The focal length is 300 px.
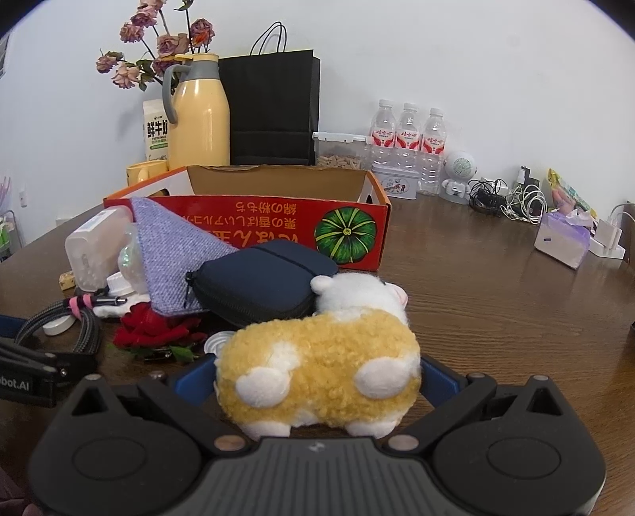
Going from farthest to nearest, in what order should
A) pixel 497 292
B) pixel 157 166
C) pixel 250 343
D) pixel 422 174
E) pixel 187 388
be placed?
1. pixel 422 174
2. pixel 157 166
3. pixel 497 292
4. pixel 250 343
5. pixel 187 388

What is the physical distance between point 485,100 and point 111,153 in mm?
1193

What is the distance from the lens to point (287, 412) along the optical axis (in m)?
0.11

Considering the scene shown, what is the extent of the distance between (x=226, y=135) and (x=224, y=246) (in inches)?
17.65

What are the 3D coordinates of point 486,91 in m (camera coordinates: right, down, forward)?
(0.438, -0.507, 0.549)

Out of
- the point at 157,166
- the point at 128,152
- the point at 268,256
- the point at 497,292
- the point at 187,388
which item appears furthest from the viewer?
the point at 128,152

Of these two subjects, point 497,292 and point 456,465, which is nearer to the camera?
point 456,465

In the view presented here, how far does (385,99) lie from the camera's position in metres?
0.62

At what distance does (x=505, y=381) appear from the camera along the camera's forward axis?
0.17m

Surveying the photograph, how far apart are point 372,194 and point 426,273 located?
136 mm

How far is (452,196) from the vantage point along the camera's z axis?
667 millimetres

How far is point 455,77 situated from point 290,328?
78.1cm

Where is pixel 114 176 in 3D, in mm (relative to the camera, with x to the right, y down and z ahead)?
(-738, -401, 829)

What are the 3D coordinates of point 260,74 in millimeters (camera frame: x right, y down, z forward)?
(-133, -491, 546)

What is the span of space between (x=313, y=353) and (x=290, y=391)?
0.02 m

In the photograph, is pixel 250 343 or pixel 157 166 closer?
pixel 250 343

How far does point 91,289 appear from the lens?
23.4 centimetres

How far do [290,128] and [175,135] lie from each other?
10.06 inches

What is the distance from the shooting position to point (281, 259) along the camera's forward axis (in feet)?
0.71

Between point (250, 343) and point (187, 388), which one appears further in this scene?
point (250, 343)

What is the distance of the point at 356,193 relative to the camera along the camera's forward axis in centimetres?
47.7

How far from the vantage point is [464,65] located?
1.731ft

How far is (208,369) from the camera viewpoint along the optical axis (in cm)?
11.5
